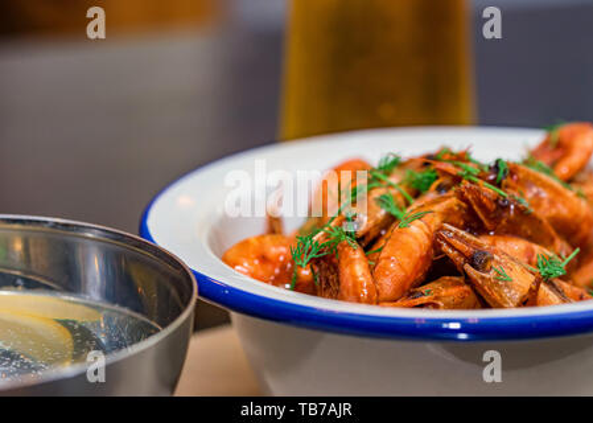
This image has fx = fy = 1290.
Prompt: From this vantage point, how far off is the orange shrimp near (510, 217) (centimeters)? Number only.
Response: 50.6

